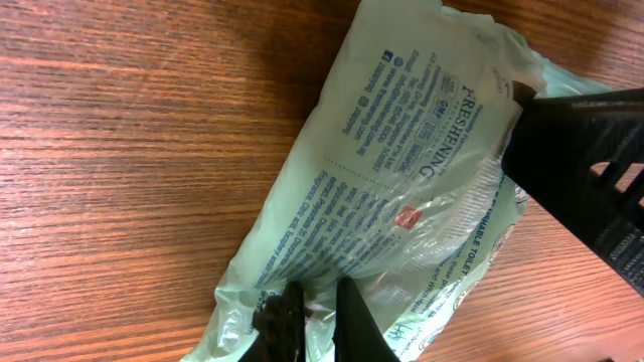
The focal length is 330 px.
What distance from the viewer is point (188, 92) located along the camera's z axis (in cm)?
6.8

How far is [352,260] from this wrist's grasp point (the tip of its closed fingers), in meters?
0.015

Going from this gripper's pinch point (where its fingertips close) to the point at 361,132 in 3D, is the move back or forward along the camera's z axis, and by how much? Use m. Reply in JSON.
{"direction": "back", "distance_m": 0.020}

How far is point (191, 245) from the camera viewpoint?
90 millimetres

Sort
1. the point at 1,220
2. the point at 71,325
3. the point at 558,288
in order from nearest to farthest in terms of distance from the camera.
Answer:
the point at 1,220
the point at 71,325
the point at 558,288

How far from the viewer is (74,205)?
7.3 cm

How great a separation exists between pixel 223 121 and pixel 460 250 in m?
0.076

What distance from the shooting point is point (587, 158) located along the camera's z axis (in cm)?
6.7

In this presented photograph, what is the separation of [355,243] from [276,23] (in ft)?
0.186

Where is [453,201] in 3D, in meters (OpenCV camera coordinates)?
(0.035, 0.005, 0.087)

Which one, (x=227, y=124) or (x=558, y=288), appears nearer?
(x=227, y=124)

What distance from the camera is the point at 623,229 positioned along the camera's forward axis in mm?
66

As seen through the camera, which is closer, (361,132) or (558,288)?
(361,132)

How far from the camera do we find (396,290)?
0.098 metres

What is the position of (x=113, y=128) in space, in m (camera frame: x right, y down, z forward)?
(-0.044, -0.011, 0.067)

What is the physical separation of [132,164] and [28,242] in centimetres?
3.0

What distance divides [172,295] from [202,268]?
13mm

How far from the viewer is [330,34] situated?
72mm

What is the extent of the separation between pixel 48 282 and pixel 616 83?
0.186 m

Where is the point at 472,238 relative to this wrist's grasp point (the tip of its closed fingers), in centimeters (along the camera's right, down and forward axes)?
(4.5, -1.7, 0.2)

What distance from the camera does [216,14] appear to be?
6.3cm

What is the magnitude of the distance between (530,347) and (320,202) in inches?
10.69

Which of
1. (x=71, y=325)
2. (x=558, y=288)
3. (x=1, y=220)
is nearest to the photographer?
(x=1, y=220)

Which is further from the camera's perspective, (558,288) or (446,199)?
(558,288)

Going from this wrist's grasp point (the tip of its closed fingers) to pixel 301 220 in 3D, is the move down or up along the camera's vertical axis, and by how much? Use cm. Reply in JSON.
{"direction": "up", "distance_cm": 2.4}

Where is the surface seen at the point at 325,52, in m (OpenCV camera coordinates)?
(0.000, -0.029, 0.074)

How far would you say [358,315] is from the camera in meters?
0.071
